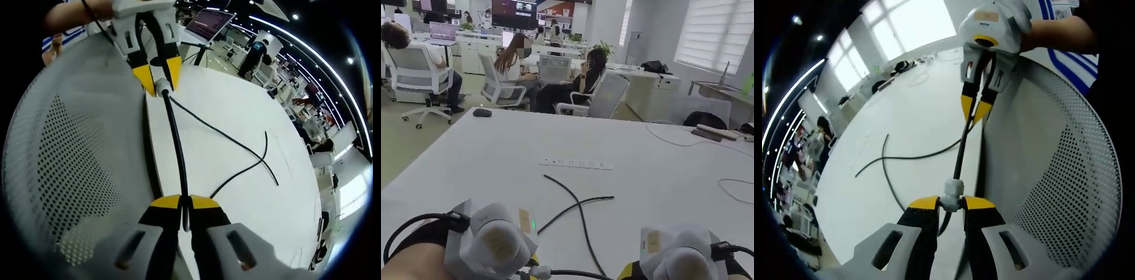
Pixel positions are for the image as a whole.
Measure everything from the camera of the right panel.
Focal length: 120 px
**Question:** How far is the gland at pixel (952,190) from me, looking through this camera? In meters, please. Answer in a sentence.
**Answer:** Relative to the camera, the gland at pixel (952,190) sits at a depth of 0.109 m.

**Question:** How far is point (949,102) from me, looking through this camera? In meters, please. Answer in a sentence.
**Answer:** Relative to the camera, point (949,102) sits at a depth of 0.502 m.

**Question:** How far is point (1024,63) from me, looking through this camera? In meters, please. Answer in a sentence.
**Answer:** Relative to the camera, point (1024,63) sits at a depth of 0.149 m.

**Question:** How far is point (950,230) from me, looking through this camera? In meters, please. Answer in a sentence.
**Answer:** Relative to the camera, point (950,230) sits at a depth of 0.217 m.

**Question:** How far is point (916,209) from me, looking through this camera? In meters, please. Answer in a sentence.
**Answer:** Relative to the camera, point (916,209) sits at a depth of 0.077 m.

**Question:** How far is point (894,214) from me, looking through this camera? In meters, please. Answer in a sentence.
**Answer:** Relative to the camera, point (894,214) sits at a depth of 0.270 m.

